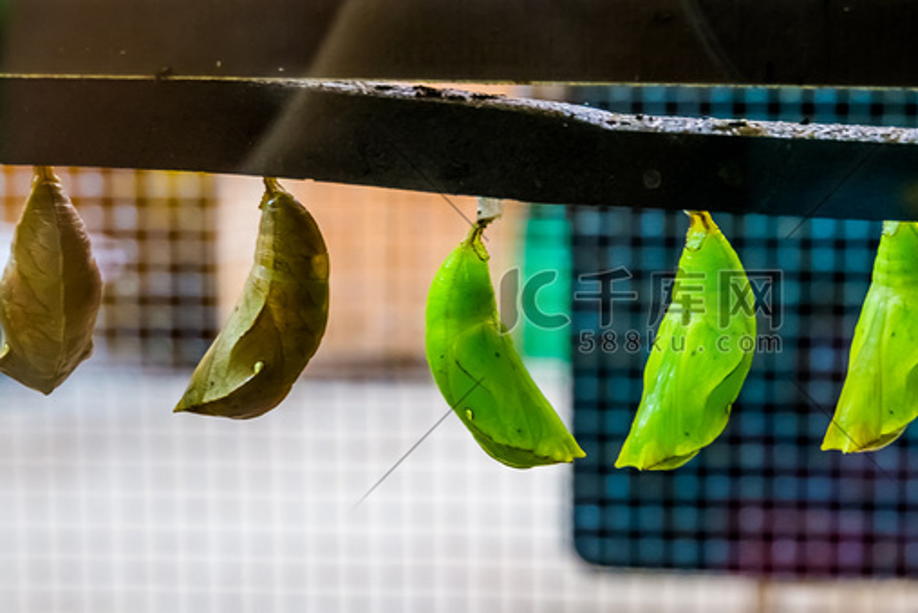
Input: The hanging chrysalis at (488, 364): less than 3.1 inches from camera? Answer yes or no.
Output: No
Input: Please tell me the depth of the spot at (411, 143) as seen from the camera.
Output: 6.5 inches
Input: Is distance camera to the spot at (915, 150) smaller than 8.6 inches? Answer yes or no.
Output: Yes
